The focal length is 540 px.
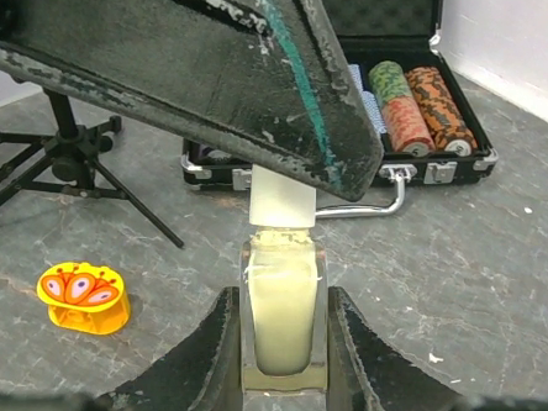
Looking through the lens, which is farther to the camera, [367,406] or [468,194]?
[468,194]

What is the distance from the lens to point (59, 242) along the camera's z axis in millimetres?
462

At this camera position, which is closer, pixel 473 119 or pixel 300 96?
pixel 300 96

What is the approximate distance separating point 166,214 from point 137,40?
1.312 ft

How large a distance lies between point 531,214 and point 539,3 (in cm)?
25.4

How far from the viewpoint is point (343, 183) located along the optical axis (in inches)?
4.17

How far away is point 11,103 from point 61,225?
0.718 feet

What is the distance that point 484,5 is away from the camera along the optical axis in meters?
0.64

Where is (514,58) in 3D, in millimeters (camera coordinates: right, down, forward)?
(290, -176, 642)

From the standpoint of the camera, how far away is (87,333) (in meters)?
0.40

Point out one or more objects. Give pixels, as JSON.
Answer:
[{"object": "small clear bottle", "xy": [282, 322]}]

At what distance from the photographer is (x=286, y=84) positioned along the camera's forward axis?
101mm

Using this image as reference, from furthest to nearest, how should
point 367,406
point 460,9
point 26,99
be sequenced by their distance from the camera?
point 460,9, point 26,99, point 367,406

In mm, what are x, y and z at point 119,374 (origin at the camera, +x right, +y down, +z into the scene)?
(-110, 121, 377)

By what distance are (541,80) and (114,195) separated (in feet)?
1.65

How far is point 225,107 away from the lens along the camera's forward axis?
0.10 metres

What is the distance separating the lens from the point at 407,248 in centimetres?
46.9

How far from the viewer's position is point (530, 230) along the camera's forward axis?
48.9 cm
